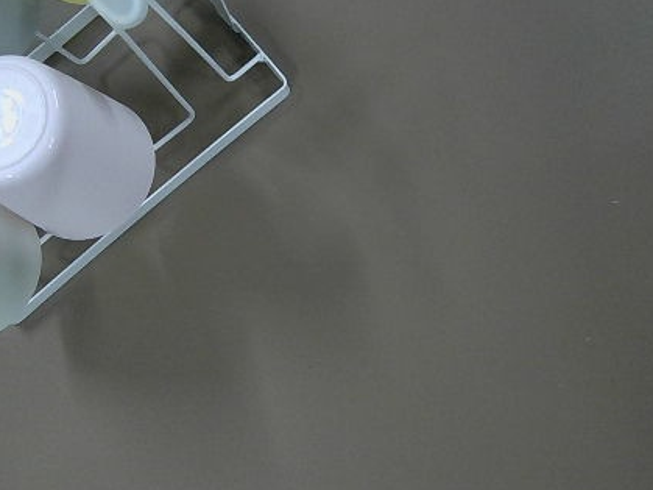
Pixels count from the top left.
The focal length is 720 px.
range to the spot at pixel (83, 362) ... 43.3 centimetres
range to the spot at pixel (315, 49) ... 45.2 centimetres
range to the spot at pixel (427, 11) ... 45.0 centimetres
